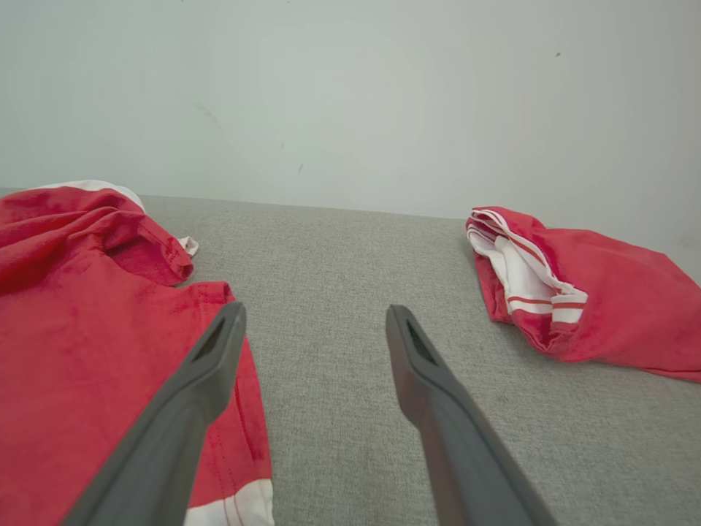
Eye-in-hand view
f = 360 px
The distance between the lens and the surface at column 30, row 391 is 170 mm.
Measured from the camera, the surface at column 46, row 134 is 608 mm away.
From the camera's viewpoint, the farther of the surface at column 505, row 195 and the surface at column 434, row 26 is the surface at column 505, row 195.
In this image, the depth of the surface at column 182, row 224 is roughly 352 mm.
